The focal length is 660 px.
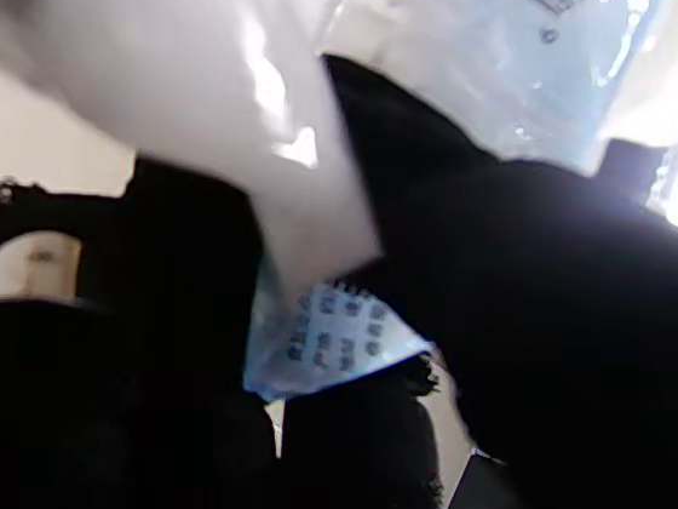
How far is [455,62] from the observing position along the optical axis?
3.70 inches

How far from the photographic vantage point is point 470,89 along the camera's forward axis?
9.4 cm

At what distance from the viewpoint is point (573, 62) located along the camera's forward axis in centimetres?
10.1

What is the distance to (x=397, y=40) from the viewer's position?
0.304 feet

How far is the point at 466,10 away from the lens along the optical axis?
0.097m

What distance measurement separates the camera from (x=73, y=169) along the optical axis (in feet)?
1.957
